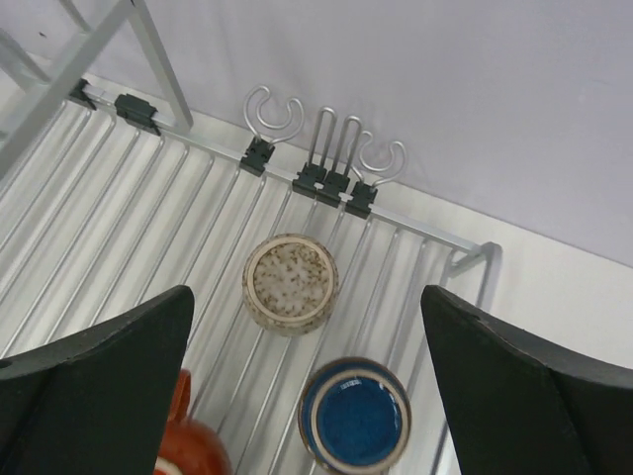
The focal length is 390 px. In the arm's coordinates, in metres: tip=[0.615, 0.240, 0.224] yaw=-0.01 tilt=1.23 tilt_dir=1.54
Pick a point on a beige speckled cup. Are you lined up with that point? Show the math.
Beige speckled cup: pixel (291, 274)
Spot straight below the gripper: (297, 331)
Error right in the image ≈ -0.005 m
Error up in the image ≈ 0.037 m
Image right, in the arm's axes = (cos(yaw), sin(yaw)) = (cos(-0.01), sin(-0.01)) = (1.000, -0.010)
Image up, in the arm's axes = (-sin(yaw), cos(yaw)) = (0.010, 1.000)
Move = error right × image right + error up × image up = -0.005 × (1.000, -0.010) + 0.037 × (0.010, 1.000) = (-0.005, 0.037) m
New position = tip + move = (0.615, 0.240) + (-0.005, 0.037) = (0.610, 0.277) m
Length of the move = √((-0.005)² + 0.037²) = 0.037 m
Lined up (within 0.02 m)? 0.037 ≥ 0.02, so no
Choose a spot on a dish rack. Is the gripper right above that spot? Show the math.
Dish rack: pixel (126, 208)
Spot straight below the gripper: (297, 331)
Error right in the image ≈ -0.156 m
Error up in the image ≈ 0.116 m
Image right, in the arm's axes = (cos(yaw), sin(yaw)) = (cos(-0.01), sin(-0.01)) = (1.000, -0.010)
Image up, in the arm's axes = (-sin(yaw), cos(yaw)) = (0.010, 1.000)
Move = error right × image right + error up × image up = -0.156 × (1.000, -0.010) + 0.116 × (0.010, 1.000) = (-0.155, 0.118) m
New position = tip + move = (0.615, 0.240) + (-0.155, 0.118) = (0.460, 0.358) m
Length of the move = √((-0.155)² + 0.118²) = 0.195 m
Lined up (within 0.02 m)? 0.195 ≥ 0.02, so no
